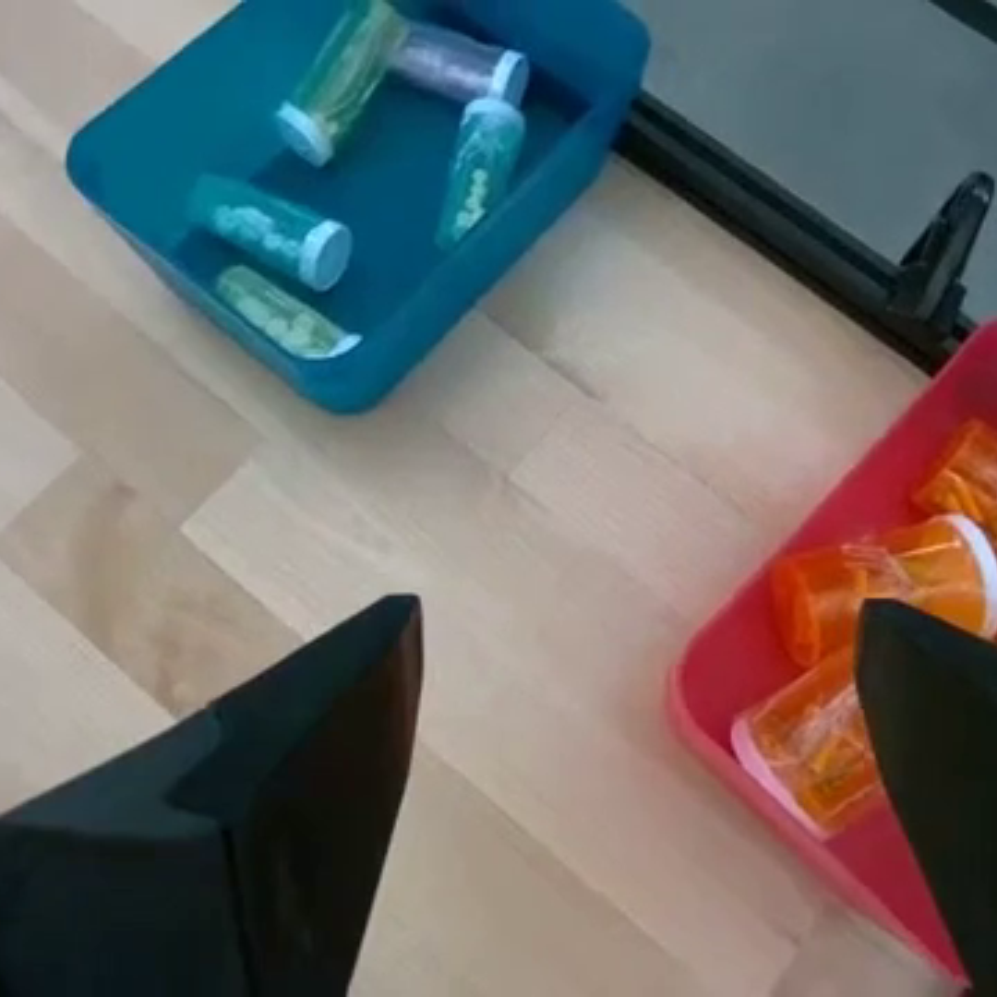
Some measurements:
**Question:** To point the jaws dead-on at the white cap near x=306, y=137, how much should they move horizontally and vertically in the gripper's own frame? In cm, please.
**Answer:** left by 11.1 cm and up by 6.6 cm

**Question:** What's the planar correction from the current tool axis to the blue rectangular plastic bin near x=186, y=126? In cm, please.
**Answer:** left by 14.9 cm and up by 6.9 cm

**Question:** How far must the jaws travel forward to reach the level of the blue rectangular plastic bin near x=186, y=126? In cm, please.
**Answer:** 26.9 cm

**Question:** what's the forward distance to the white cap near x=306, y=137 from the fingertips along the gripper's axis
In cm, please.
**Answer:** 29.5 cm

